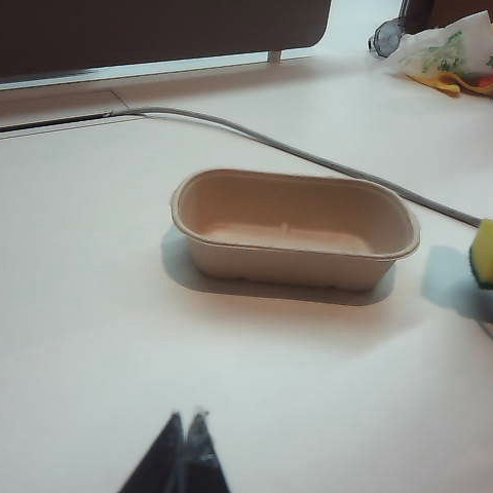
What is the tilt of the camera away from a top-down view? 52 deg
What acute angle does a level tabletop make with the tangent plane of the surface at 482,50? 85 deg
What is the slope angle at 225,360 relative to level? 0 deg
